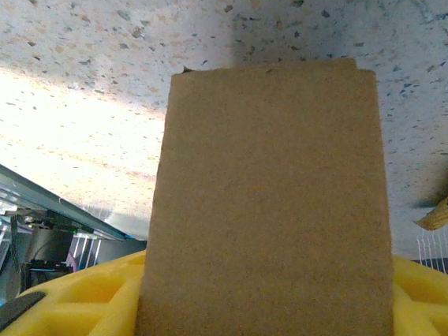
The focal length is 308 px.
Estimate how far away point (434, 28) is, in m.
0.089
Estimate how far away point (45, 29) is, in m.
0.100
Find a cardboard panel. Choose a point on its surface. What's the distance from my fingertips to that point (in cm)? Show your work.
Where the fingertips would meet: pixel (256, 259), depth ≈ 9.3 cm
Cardboard panel: pixel (268, 195), depth ≈ 6.8 cm
Ahead = object depth - fingertip depth = 6.8 - 9.3 = -2.5 cm
Right of the fingertips ≈ 0.2 cm
Down from the fingertips ≈ -2.3 cm
Straight-line distance = √(ahead² + right² + down²) = √((-2.5)² + 0.2² + (-2.3)²) = 3.4 cm
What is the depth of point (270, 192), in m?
0.068
